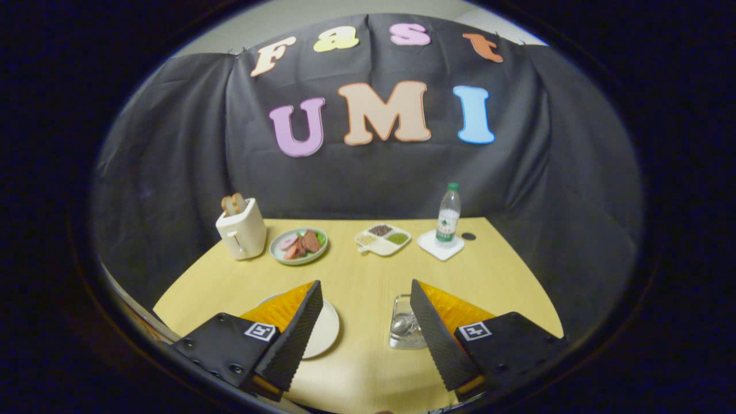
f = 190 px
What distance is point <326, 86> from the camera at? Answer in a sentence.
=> Point <326, 86> is at a depth of 620 millimetres.
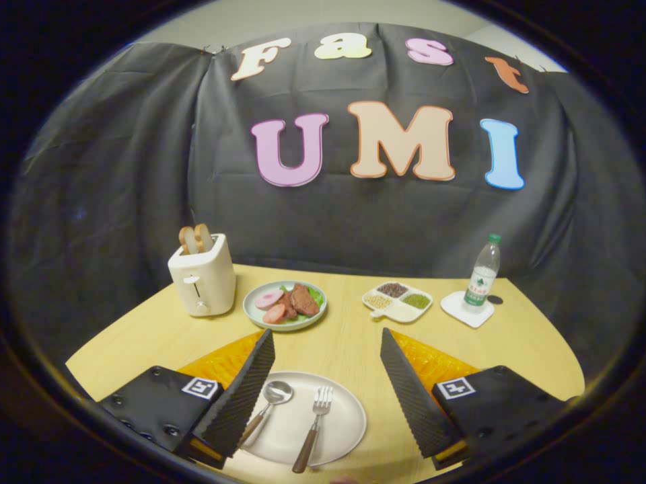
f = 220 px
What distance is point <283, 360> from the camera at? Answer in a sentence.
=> Point <283, 360> is at a depth of 346 millimetres.
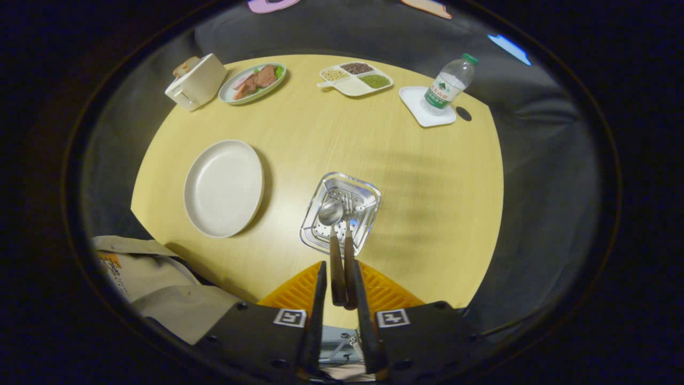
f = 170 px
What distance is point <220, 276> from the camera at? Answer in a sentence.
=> Point <220, 276> is at a depth of 287 millimetres.
